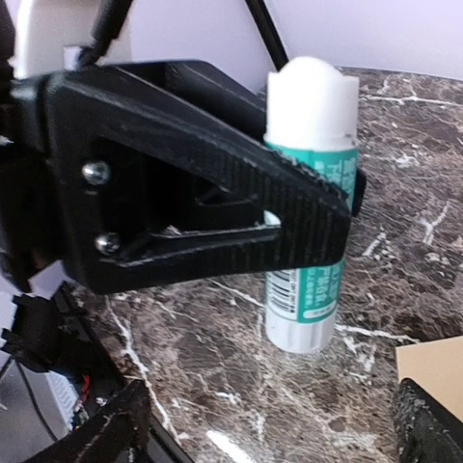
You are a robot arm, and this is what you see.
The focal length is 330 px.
tool tip to the glue stick, in tool frame
(a) right 1 cm, up 8 cm, forward 1 cm
(b) right 1 cm, down 8 cm, forward 1 cm
Answer: a
